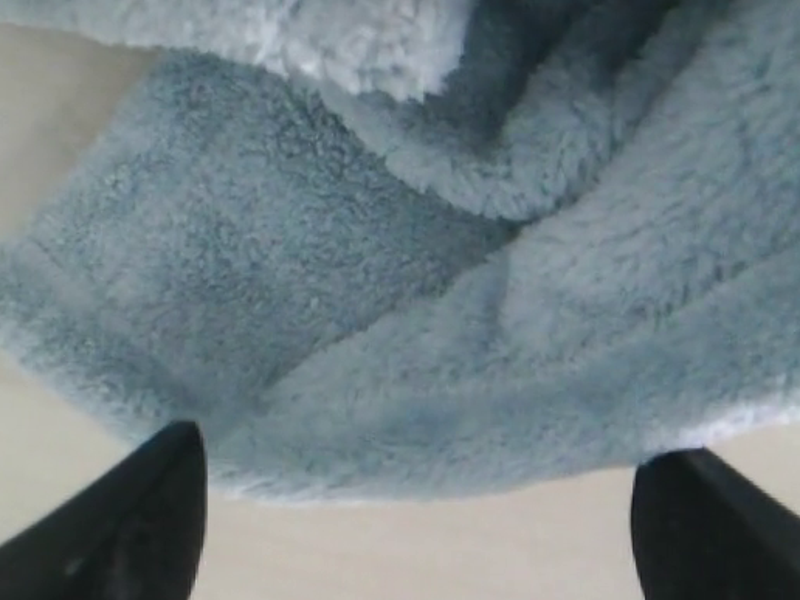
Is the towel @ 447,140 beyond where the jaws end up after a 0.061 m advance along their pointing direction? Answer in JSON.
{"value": false}
